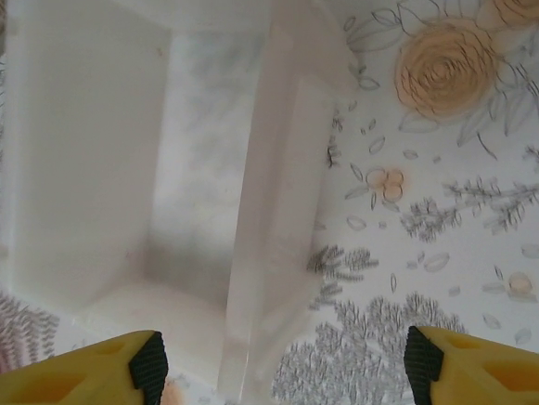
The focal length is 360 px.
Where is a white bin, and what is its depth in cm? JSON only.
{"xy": [139, 84], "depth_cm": 19.1}
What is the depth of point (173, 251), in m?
0.212
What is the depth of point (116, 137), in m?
0.186
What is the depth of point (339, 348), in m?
0.177
